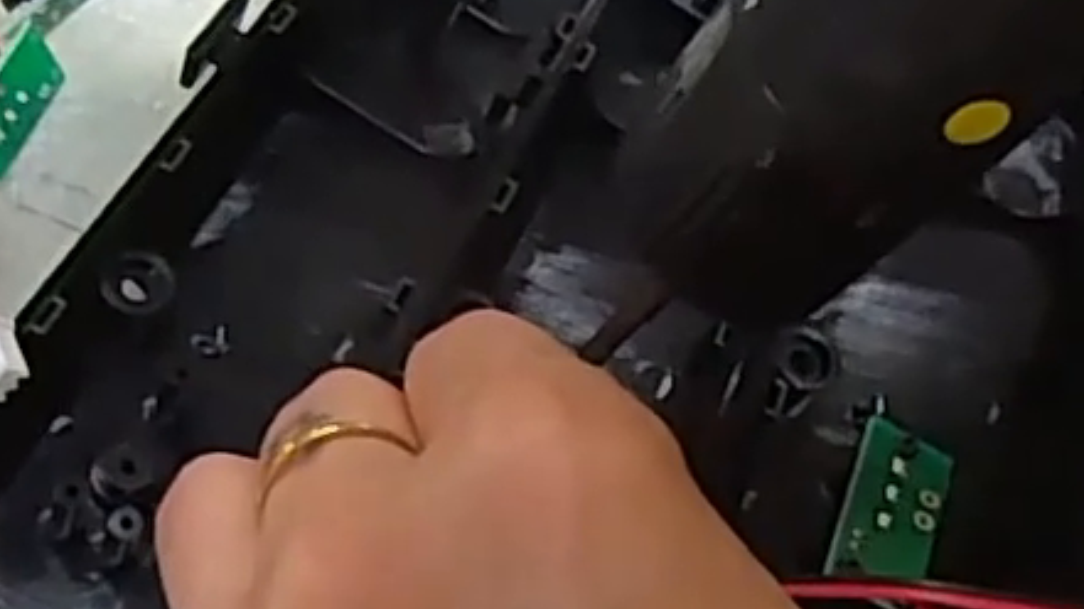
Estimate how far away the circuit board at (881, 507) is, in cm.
21.5
